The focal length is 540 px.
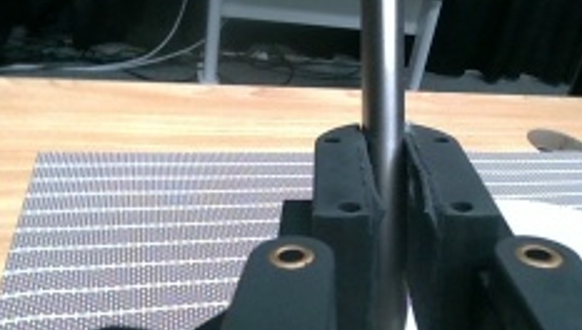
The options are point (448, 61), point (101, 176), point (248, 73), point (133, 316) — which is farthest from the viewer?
point (448, 61)

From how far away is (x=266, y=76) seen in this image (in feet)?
6.236

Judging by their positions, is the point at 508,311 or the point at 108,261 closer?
the point at 508,311

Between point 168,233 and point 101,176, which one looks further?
point 101,176

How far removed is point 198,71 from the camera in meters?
1.855

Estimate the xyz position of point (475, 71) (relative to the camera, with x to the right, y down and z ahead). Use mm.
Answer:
(806, -408, 2295)

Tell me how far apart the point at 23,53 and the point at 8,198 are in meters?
1.690

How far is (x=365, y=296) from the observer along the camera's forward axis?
8.0 cm

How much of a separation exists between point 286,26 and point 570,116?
1.678 metres

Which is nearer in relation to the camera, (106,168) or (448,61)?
(106,168)

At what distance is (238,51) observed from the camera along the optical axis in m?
2.034

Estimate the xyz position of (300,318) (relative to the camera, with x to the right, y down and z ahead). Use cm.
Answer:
(0.1, 1.7, 6.1)

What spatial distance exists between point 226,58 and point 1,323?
182.6cm

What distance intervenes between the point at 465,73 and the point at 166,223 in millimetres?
2231

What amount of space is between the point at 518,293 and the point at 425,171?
31 mm

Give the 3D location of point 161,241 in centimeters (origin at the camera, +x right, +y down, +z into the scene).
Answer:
(-5.8, 3.4, 25.0)

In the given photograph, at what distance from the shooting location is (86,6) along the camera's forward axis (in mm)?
1797

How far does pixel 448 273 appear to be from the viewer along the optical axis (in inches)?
3.07

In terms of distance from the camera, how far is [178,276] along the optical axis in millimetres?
234

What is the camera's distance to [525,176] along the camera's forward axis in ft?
1.129

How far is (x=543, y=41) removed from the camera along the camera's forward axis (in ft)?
7.442

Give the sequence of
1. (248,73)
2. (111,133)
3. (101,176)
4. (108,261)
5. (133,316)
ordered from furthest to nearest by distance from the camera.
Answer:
(248,73) → (111,133) → (101,176) → (108,261) → (133,316)

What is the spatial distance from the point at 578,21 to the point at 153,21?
5.789ft
